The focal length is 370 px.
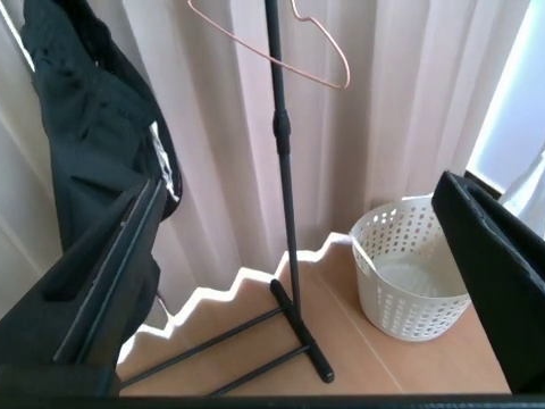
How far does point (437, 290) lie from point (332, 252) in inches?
16.20

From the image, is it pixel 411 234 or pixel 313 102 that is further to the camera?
pixel 411 234

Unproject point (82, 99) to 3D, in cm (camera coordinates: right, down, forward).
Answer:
(-24.2, -13.4, 46.9)

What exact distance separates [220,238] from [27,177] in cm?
55.1

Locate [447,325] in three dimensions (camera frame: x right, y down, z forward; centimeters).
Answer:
(53.3, 36.7, 111.7)

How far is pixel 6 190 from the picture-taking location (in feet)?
2.62

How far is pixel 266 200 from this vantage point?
1.12 meters

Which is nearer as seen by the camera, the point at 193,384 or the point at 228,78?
the point at 228,78

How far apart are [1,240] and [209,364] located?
70.4 centimetres

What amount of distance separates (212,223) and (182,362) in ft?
1.61

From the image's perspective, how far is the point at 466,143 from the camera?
129.6 cm

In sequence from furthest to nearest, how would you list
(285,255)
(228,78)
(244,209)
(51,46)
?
1. (285,255)
2. (244,209)
3. (228,78)
4. (51,46)

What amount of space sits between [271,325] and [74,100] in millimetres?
1027

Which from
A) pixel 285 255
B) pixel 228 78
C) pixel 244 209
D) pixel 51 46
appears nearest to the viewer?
pixel 51 46

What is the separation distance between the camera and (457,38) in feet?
3.27

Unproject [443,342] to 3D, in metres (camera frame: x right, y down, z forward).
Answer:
(0.558, 0.450, 1.199)

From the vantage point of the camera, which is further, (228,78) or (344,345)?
(344,345)

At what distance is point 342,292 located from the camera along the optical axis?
1362 millimetres

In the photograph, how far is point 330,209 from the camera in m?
1.31

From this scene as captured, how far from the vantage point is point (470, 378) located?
1114mm

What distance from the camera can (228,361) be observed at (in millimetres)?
1207

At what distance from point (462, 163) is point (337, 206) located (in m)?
0.50

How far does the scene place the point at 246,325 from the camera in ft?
4.17
